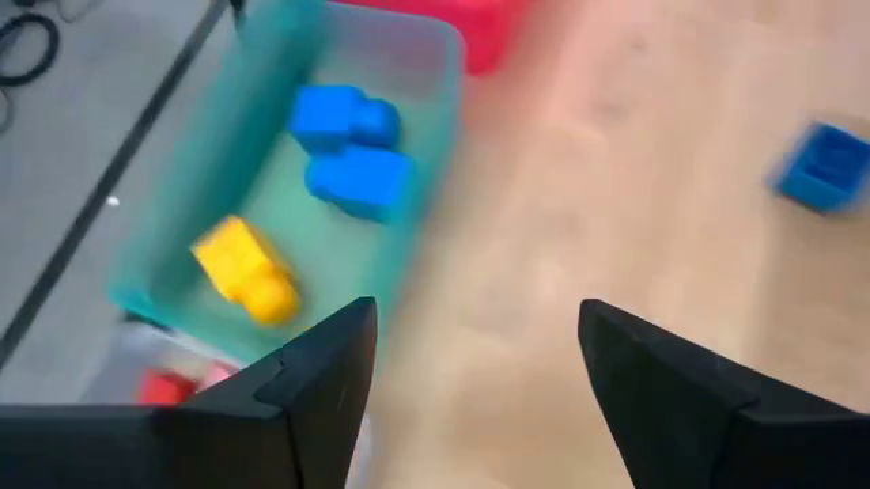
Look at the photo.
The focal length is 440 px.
Q: What would it take, sideways and vertically, for the arm to point at the blue block located at 823,175?
A: right 17.7 centimeters, up 1.6 centimeters
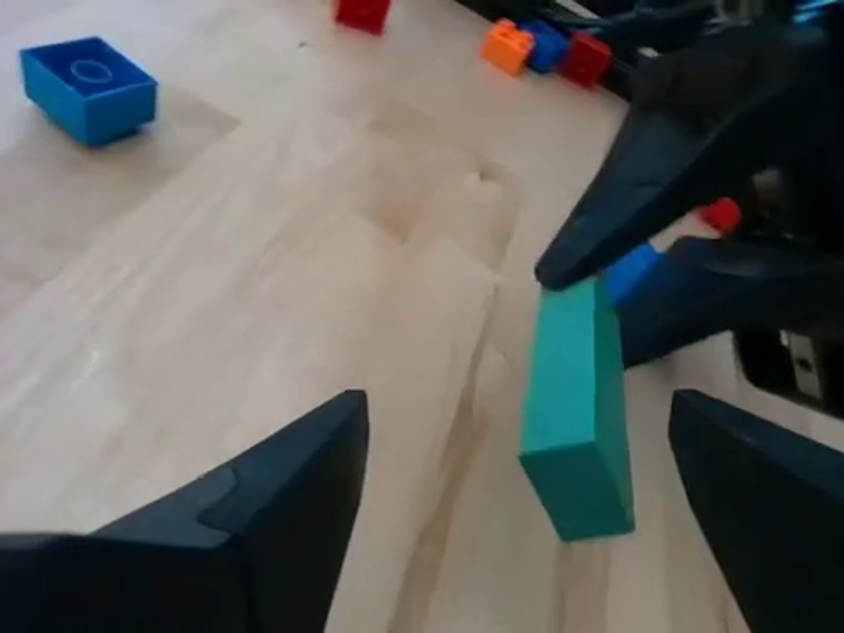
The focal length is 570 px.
Q: What would it take, sideways and vertically, for the arm to point at the smaller blue brick located at 552,44?
A: right 5.9 centimeters, up 10.8 centimeters
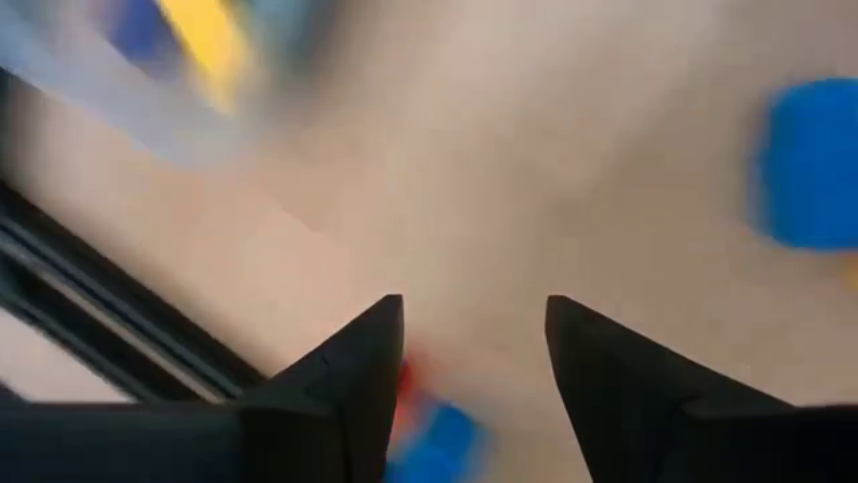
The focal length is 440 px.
Q: What would it take, sideways and vertically, for the arm to point at the blue block located at 809,161?
A: right 12.1 centimeters, up 3.2 centimeters
